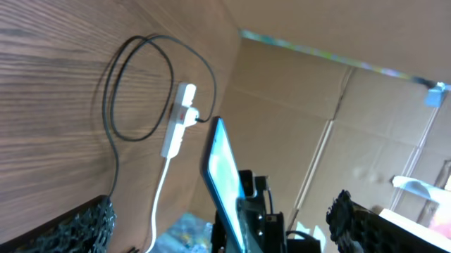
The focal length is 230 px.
the phone along-axis offset from the fingertips: 9.4 centimetres
lateral gap from the fingertips to the phone: left: 0.5 centimetres
